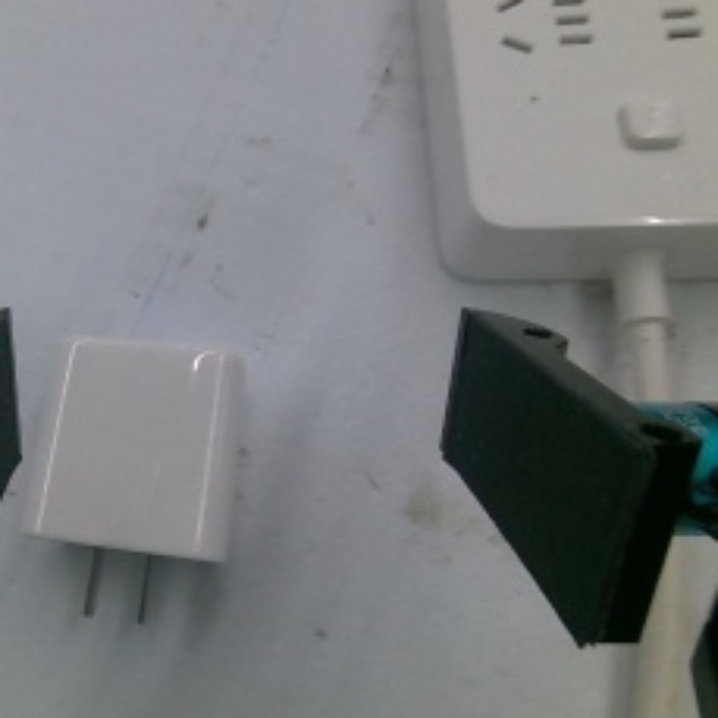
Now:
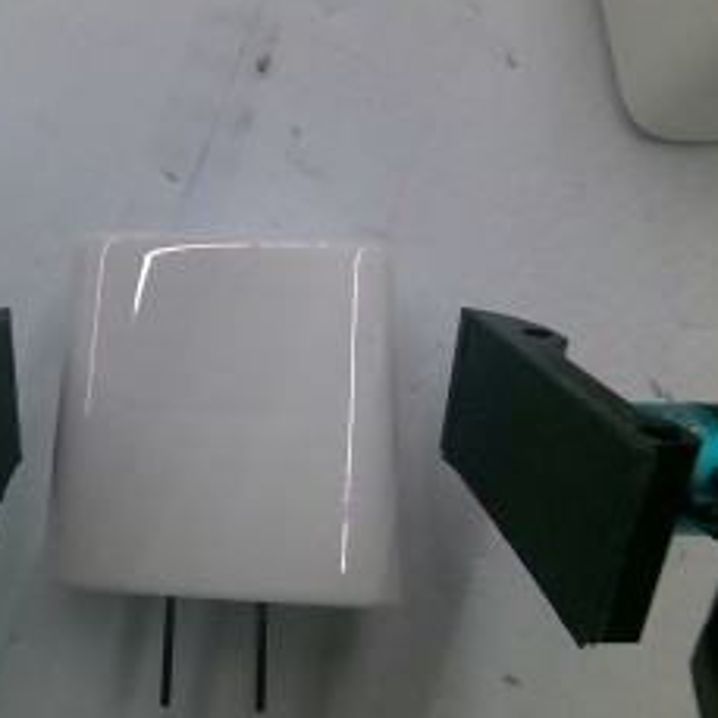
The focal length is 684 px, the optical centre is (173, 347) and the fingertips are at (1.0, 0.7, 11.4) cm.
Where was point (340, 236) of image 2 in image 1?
[238, 339]
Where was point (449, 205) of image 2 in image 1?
[316, 319]
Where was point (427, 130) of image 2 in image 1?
[307, 267]
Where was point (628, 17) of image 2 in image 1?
[438, 196]
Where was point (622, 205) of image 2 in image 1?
[435, 322]
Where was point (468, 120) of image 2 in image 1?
[335, 261]
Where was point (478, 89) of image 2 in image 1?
[344, 239]
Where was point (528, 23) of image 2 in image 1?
[384, 195]
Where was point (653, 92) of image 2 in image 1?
[452, 246]
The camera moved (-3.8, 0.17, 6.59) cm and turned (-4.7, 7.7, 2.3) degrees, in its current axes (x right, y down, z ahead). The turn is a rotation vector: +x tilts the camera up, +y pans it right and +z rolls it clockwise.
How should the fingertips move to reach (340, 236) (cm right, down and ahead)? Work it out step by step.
Match in image 1: (238, 339)
Lens distortion: small
Without the rotation = (238, 339) rotated by (4.7, -7.7, -2.3) degrees = (144, 282)
Parallax in x = 144 − 340 = -196 px
Pixels from centre = 144 − 173 = -29 px
Depth = (focal length × move right − pixels from centre × move ahead) ÷ parallax = (684 × (-3.8) − (-29) × 6.59) ÷ (-196) = (-2599.2 − (-191.11)) ÷ (-196) = -2408.09 ÷ (-196) = 12.3 cm
Right of the camera = (x − centre x) × depth ÷ focal length = (340 − 173) × 12.3 ÷ 684 = 3.0 cm
Down from the camera = (y − centre y) × depth ÷ focal length = (236 − 347) × 12.3 ÷ 684 = -2.0 cm
From the fingertips = (right, down, depth) − fingertips = (3.0, -2.0, 12.3) − (1.0, 0.7, 11.4) = (2.0, -2.7, 0.9) cm
Would the fingertips close on that exact spot? no
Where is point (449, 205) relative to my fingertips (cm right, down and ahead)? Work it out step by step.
Match in image 1: (316, 319)
Lens distortion: small
Without the rotation = (316, 319) rotated by (4.7, -7.7, -2.3) degrees = (220, 260)
Parallax in x = 220 − 449 = -229 px
Pixels from centre = 220 − 173 = 47 px
Depth = (focal length × move right − pixels from centre × move ahead) ÷ parallax = (684 × (-3.8) − 47 × 6.59) ÷ (-229) = (-2599.2 − 309.73) ÷ (-229) = -2908.93 ÷ (-229) = 12.7 cm
Right of the camera = (x − centre x) × depth ÷ focal length = (449 − 173) × 12.7 ÷ 684 = 5.1 cm
Down from the camera = (y − centre y) × depth ÷ focal length = (205 − 347) × 12.7 ÷ 684 = -2.6 cm
From the fingertips = (right, down, depth) − fingertips = (5.1, -2.6, 12.7) − (1.0, 0.7, 11.4) = (4.1, -3.3, 1.3) cm
Would the fingertips close on that exact spot? no
